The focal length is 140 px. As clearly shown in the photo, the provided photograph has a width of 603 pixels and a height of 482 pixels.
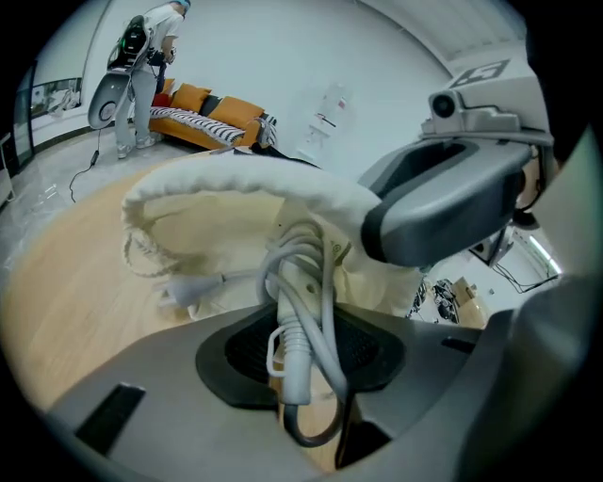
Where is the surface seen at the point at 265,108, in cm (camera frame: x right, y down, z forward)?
(-40.1, -149.1, 129.1)

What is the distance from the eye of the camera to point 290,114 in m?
1.34

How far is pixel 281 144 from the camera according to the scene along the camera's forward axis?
1546 mm

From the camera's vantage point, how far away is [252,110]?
1.20 m

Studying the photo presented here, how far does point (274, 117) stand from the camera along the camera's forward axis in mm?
1354

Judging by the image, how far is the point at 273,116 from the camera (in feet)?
4.42

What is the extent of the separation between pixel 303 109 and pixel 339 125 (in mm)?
452

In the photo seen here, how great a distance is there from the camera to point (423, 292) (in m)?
1.01

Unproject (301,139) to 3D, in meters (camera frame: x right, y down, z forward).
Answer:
(0.013, -0.980, 1.269)

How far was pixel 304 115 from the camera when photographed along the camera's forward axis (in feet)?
4.39

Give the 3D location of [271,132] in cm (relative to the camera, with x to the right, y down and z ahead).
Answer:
(-29.0, -108.6, 126.3)

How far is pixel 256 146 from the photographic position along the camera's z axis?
0.50m

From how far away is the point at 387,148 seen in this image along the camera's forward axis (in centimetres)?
148.0

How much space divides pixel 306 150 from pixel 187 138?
118.1 cm
